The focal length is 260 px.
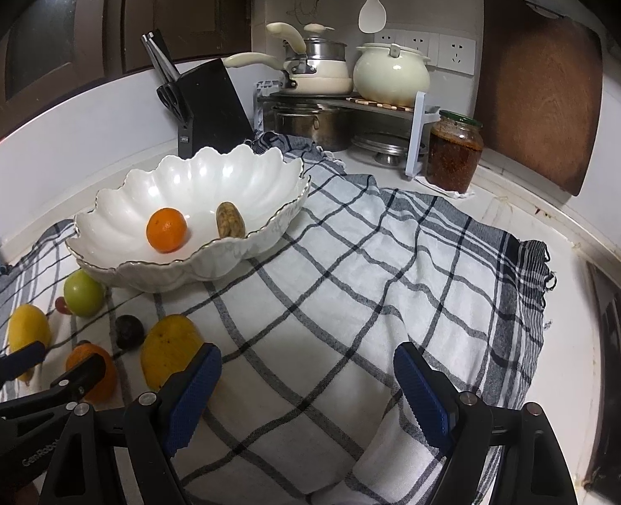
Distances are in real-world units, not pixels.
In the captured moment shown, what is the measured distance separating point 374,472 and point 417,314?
133 millimetres

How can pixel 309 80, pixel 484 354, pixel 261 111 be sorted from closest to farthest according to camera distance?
pixel 484 354 → pixel 309 80 → pixel 261 111

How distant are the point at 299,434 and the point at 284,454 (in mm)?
16

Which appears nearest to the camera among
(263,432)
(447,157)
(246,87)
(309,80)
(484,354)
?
(263,432)

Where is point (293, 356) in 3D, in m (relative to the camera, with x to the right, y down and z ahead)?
(-0.012, 0.074, 0.175)

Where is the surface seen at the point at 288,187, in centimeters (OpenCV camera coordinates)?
(-2.5, -7.8, 30.1)

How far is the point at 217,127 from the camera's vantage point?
461mm

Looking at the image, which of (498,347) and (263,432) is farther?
(498,347)

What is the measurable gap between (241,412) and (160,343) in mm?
69

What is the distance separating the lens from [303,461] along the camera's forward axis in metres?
0.12

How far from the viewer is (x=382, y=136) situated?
1.790ft

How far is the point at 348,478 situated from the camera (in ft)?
0.34

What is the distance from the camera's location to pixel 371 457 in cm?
11.0

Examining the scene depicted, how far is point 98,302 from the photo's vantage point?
189 mm

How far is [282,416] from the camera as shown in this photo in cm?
13.8

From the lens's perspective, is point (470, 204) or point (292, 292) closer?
point (292, 292)

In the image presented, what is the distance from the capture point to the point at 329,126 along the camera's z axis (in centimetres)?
51.7

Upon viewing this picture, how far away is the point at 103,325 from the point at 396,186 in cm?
46.2

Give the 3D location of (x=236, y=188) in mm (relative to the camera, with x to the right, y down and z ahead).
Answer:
(-106, -94, 357)

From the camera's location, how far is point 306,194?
24.2 cm

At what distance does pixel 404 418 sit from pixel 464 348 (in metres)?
0.09

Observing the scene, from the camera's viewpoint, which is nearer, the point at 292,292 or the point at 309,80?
the point at 292,292

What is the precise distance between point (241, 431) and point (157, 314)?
131mm
